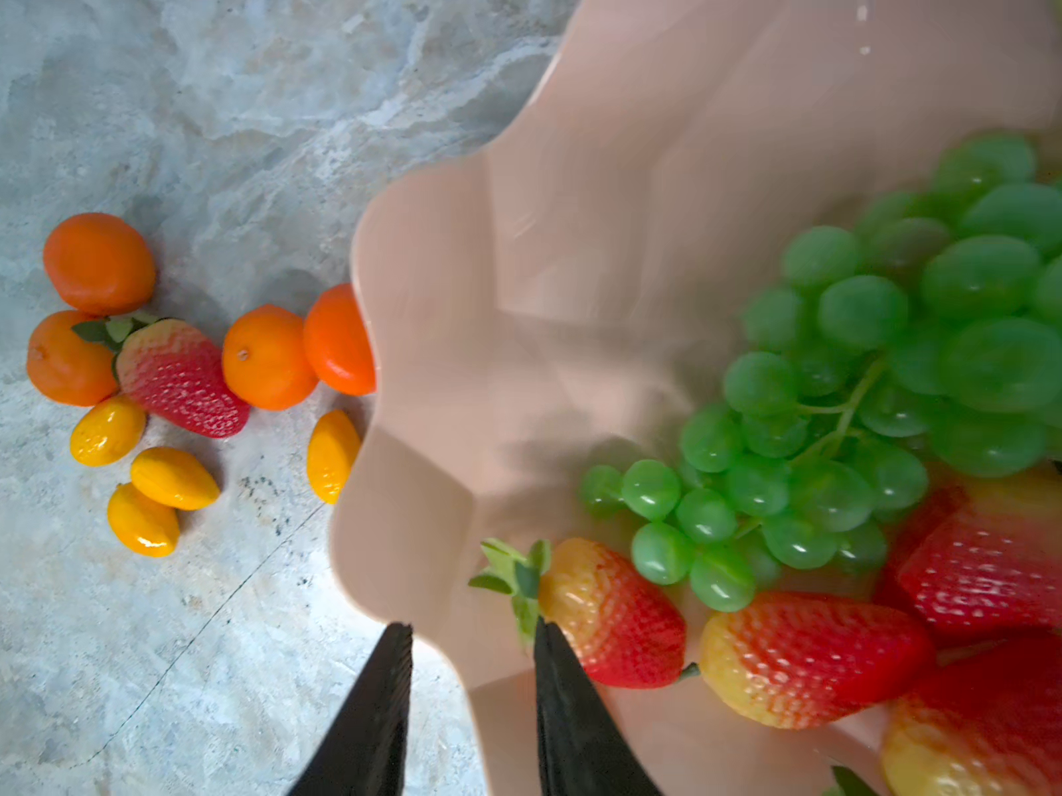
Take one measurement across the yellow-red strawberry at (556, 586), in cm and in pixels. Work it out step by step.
Physical size ≈ 7.6 cm
Edge pixels: (484, 542), (683, 664)
Apparent size = √((683 − 484)² + (664 − 542)²) = 233 px
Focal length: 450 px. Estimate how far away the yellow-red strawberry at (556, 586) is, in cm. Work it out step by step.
Distance = focal length × physical size ÷ apparent size = 450 × 7.6 ÷ 233 = 14.7 cm
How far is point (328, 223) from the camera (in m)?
0.204
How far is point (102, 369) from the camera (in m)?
0.206
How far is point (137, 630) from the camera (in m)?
0.237
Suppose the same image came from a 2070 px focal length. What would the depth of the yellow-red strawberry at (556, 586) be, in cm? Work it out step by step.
Distance = focal length × physical size ÷ apparent size = 2070 × 7.6 ÷ 233 = 67.5 cm
